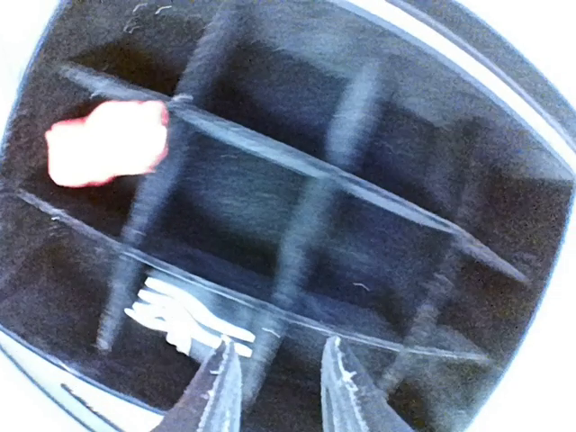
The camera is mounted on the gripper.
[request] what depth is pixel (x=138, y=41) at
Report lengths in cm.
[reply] Estimated at 17.2 cm.
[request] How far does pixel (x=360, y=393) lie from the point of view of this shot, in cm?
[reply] Estimated at 7.1 cm.
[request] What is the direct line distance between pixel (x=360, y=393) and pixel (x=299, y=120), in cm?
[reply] About 15.8 cm apart.
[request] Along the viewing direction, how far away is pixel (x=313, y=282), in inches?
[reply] Somewhere near 8.0 in.
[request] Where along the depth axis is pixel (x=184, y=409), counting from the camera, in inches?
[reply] The camera is 2.5 in from pixel (x=184, y=409).
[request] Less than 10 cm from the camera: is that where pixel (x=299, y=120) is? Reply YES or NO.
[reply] NO
